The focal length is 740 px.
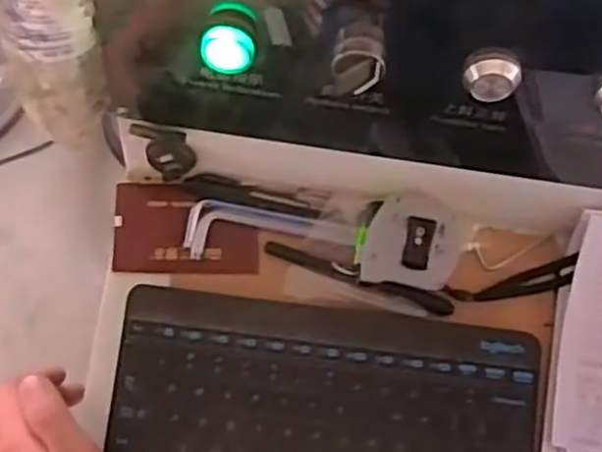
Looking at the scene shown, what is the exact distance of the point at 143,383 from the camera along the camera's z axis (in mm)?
495

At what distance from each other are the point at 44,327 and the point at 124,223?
3.167ft

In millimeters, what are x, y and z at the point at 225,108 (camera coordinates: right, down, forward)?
(-48, -74, 463)

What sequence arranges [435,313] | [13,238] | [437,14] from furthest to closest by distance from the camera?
[13,238]
[435,313]
[437,14]

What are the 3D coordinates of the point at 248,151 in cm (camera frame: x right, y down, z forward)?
(-3.7, -5.3, 52.9)

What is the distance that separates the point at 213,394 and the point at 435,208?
19.4cm

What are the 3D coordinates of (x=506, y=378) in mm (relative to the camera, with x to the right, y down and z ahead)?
(139, 103, 505)

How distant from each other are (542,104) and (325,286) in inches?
11.71

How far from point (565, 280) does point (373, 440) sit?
177mm

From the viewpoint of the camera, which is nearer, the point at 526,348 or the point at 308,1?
the point at 308,1

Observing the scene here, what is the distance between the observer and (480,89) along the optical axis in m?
0.410

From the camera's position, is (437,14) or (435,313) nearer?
(437,14)

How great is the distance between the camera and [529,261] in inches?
21.49

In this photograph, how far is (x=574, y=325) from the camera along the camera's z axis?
1.698 ft

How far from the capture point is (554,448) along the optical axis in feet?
1.680

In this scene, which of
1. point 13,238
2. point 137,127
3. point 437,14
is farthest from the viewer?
point 13,238

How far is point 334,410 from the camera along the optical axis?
0.489 m

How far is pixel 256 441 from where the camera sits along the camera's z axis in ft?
1.604

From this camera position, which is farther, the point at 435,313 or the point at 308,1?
the point at 435,313

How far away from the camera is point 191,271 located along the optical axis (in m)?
0.523

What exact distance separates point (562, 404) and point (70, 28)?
0.402 meters

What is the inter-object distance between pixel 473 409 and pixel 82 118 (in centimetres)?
32.3

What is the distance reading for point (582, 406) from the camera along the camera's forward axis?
51.8cm
